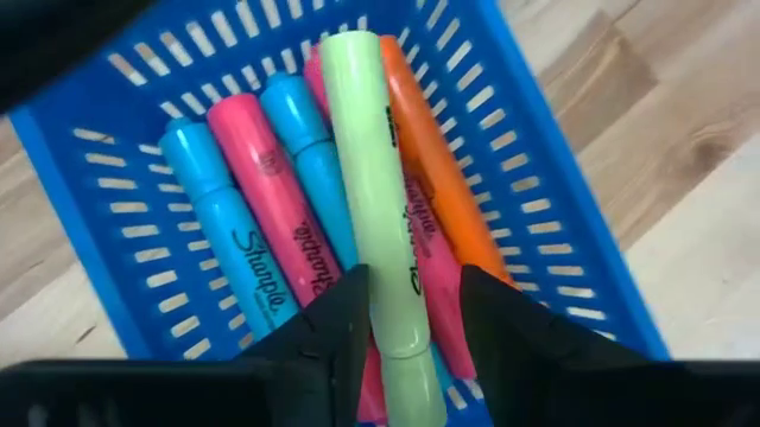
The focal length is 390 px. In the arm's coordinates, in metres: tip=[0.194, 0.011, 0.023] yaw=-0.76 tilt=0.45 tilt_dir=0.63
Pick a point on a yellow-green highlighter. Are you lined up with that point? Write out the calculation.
Yellow-green highlighter: pixel (374, 203)
Spot straight below the gripper: (418, 284)
Gap right in the image: about -0.013 m
Gap up in the image: about 0.022 m
Image right, in the arm's axes = (cos(yaw), sin(yaw)) = (cos(-0.76), sin(-0.76)) = (0.725, -0.689)
Image up, in the arm's axes = (-sin(yaw), cos(yaw)) = (0.689, 0.725)
Move = gap right * image right + gap up * image up = -0.013 * (0.725, -0.689) + 0.022 * (0.689, 0.725) = (0.006, 0.025) m
Goal = tip + move = (0.194, 0.011) + (0.006, 0.025) = (0.200, 0.036) m
Distance to move = sqrt(0.006^2 + 0.025^2) = 0.026 m
Lined up (within 0.02 m)? 0.026 >= 0.02, so no
